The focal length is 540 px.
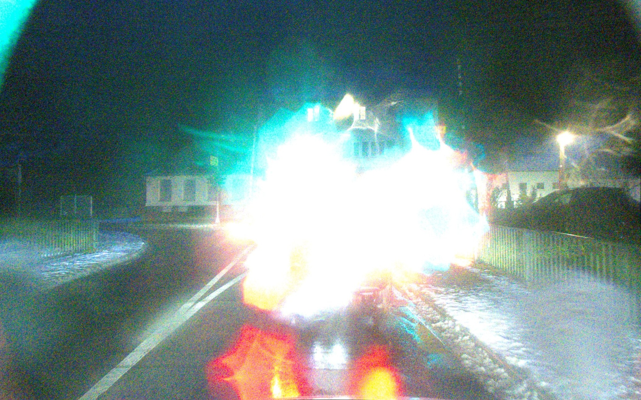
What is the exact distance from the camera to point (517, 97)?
37.2 feet

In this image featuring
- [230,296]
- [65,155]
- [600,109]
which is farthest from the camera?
[65,155]

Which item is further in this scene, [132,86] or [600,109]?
[132,86]

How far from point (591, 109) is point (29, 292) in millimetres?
15553

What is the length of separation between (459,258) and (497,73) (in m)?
4.30

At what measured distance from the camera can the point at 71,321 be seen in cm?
718

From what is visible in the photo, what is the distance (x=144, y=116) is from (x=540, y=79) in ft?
200

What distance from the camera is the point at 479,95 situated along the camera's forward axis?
41.7ft

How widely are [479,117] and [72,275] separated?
31.7 feet

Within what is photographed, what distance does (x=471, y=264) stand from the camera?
12.4m

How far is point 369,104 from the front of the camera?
48042mm

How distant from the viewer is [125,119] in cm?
6471

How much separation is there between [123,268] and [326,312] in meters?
7.88

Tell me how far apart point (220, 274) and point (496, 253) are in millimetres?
5736

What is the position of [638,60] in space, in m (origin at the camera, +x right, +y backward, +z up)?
(7.18, -12.37, 2.99)

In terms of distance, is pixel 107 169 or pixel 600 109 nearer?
pixel 600 109

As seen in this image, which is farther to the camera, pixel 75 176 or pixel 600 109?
pixel 75 176

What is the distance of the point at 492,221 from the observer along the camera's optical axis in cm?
1197

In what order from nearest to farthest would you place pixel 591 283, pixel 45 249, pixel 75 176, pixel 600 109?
pixel 591 283
pixel 45 249
pixel 600 109
pixel 75 176

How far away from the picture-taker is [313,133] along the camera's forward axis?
1916 inches

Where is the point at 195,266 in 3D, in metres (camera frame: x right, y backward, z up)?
(-3.18, -13.13, -1.61)

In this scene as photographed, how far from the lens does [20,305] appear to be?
27.9 ft

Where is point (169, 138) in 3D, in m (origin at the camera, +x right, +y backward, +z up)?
(-19.41, -66.72, 6.83)
